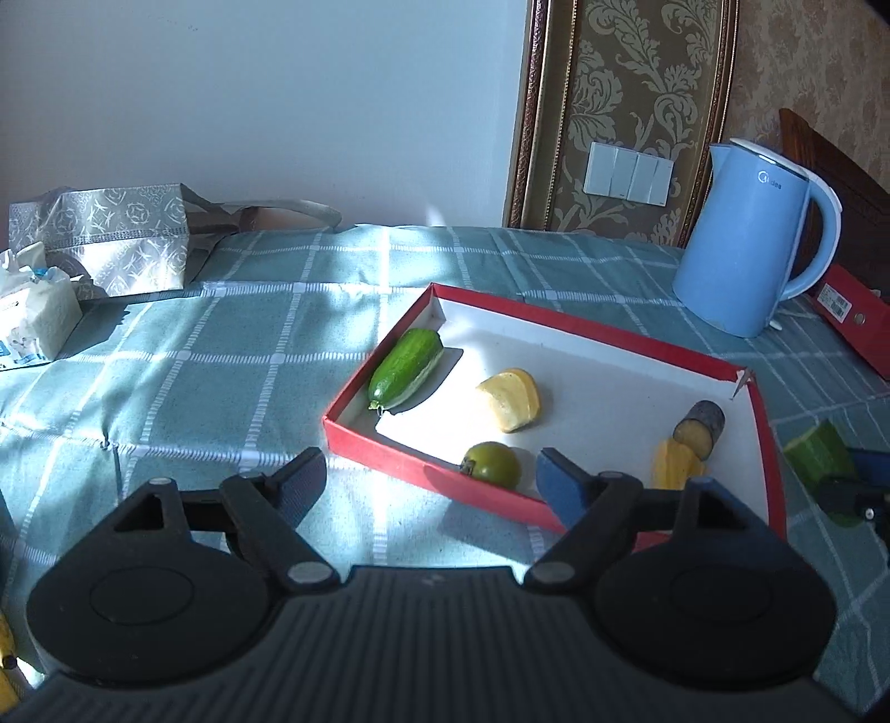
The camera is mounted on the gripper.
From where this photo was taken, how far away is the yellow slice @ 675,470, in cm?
approx. 23.0 cm
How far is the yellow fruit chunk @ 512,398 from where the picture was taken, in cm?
approx. 27.5 cm
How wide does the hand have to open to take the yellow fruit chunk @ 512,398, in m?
approx. 0.036 m
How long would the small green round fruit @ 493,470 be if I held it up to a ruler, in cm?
approx. 3.5 cm
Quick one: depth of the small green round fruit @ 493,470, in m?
approx. 0.224 m
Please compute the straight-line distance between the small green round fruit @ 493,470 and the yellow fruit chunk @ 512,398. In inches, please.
approx. 2.6 in
